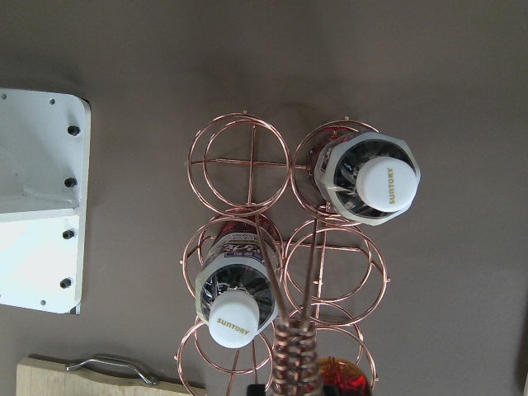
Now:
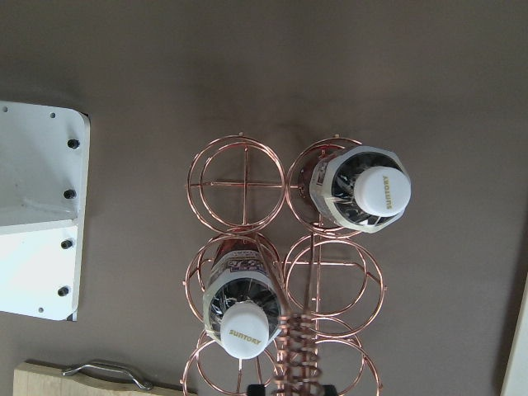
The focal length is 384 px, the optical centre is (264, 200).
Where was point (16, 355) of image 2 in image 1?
[19, 349]
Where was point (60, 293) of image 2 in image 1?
[62, 285]
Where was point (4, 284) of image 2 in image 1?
[5, 276]
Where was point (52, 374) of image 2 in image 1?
[56, 369]
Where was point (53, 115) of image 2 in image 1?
[52, 102]
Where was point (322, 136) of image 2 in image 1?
[330, 118]
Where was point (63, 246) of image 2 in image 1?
[65, 236]
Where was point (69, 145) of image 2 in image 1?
[69, 132]
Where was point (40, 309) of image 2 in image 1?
[43, 302]
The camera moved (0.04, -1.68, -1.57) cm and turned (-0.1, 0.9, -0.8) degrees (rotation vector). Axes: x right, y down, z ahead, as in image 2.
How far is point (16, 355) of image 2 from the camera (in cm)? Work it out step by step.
Same point in image 1: (19, 349)
Lens distortion: small
With the camera's turn undone = (19, 349) rotated by (0.1, -0.9, 0.8) degrees = (9, 346)
Disparity in y = 346 - 355 = -9 px, too small to triangulate
Depth ≈ 49.6 cm
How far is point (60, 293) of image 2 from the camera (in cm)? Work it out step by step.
Same point in image 1: (62, 285)
Lens distortion: small
With the camera's turn undone = (62, 285) rotated by (0.1, -0.9, 0.8) degrees = (53, 282)
Disparity in y = 282 - 293 = -11 px
Pixels from centre = 282 - 200 = 82 px
Depth = (focal length · move down - pixels from centre · move ahead) / disparity = (384 · (-1.68) - 82 · (-1.57)) / (-11) = (-645.12 - (-128.74)) / (-11) = -516.38 / (-11) = 46.9 cm
